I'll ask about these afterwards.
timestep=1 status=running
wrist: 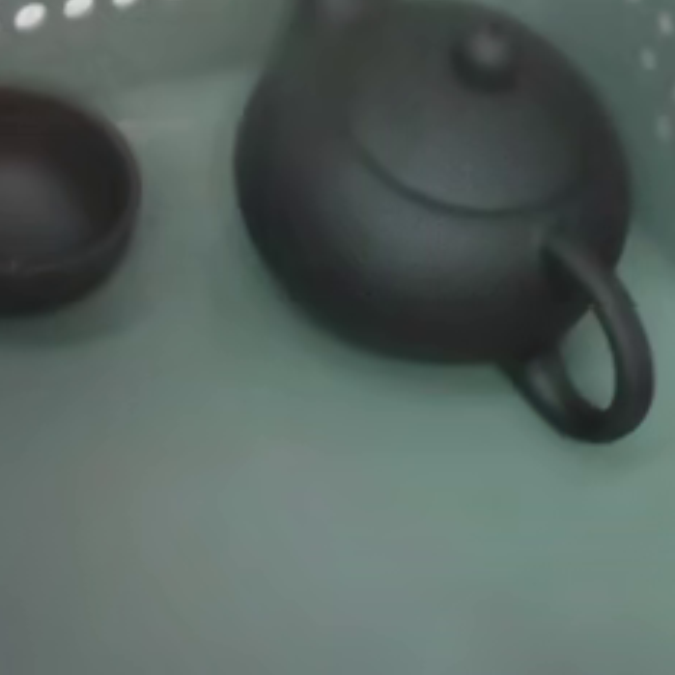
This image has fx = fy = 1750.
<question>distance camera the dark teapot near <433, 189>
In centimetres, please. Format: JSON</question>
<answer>{"estimate_cm": 33.0}</answer>
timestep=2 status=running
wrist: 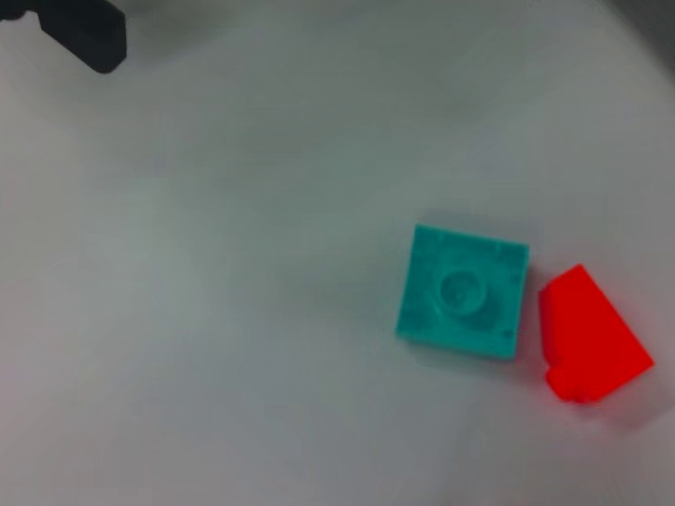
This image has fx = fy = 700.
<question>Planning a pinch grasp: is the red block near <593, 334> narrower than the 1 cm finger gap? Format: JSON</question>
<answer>{"estimate": false}</answer>
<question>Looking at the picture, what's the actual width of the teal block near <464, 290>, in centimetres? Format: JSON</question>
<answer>{"estimate_cm": 3.3}</answer>
